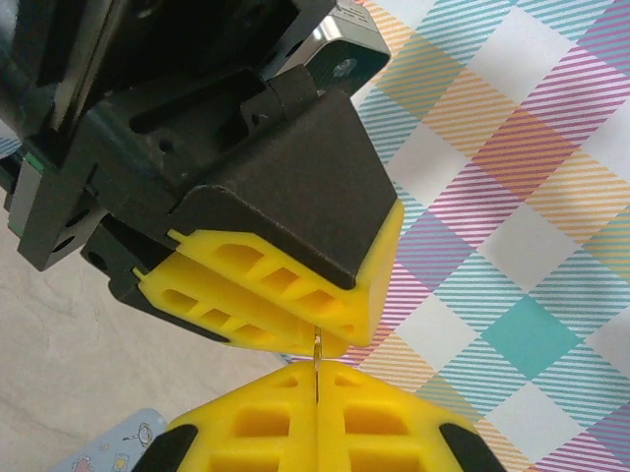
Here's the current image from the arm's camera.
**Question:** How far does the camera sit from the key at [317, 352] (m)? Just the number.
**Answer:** 0.105

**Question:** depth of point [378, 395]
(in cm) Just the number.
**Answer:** 7.3

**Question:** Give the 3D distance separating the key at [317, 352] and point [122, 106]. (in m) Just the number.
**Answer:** 0.075

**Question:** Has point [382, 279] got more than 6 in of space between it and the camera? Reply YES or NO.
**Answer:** NO.

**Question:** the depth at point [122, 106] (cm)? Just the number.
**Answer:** 6.7

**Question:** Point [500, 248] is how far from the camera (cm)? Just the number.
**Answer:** 53.1

